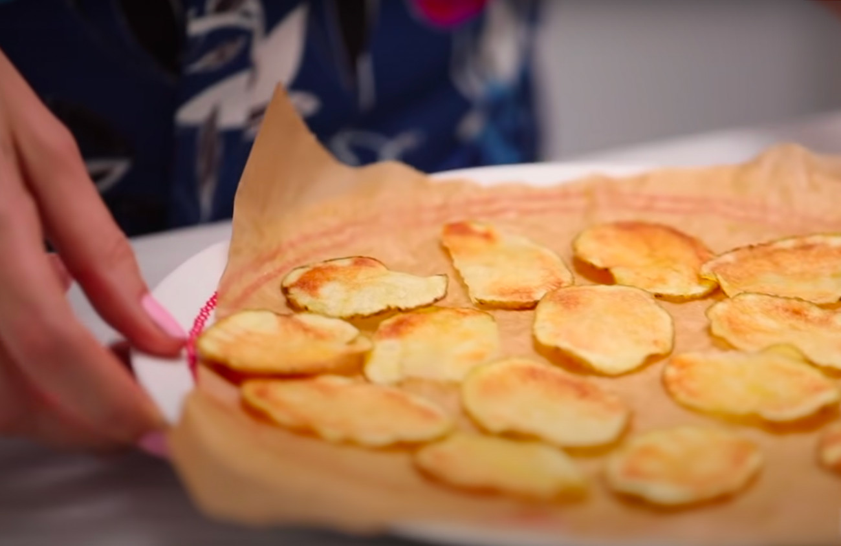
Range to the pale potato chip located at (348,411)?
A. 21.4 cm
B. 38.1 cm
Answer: B
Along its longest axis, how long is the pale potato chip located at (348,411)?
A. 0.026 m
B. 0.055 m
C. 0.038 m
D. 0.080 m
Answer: B
